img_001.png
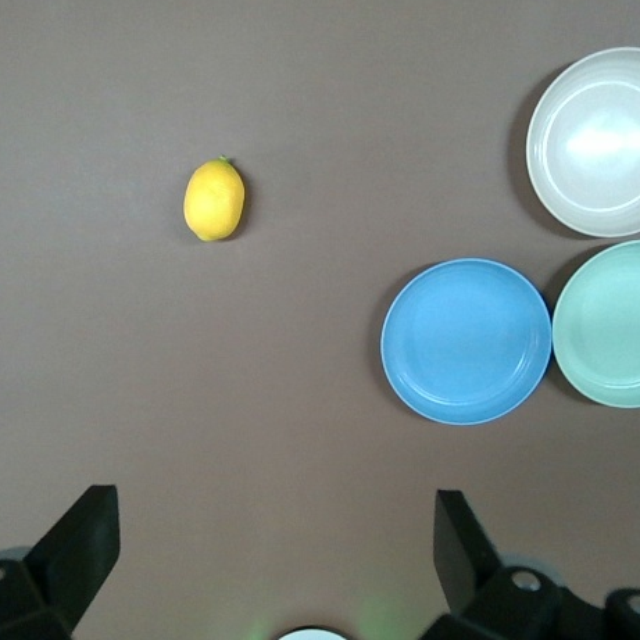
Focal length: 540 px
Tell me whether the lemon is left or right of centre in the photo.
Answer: Left.
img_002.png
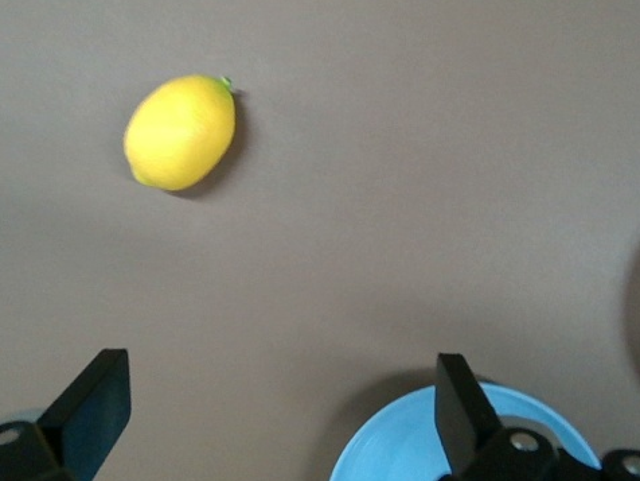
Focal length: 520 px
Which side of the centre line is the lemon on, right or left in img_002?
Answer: Left.
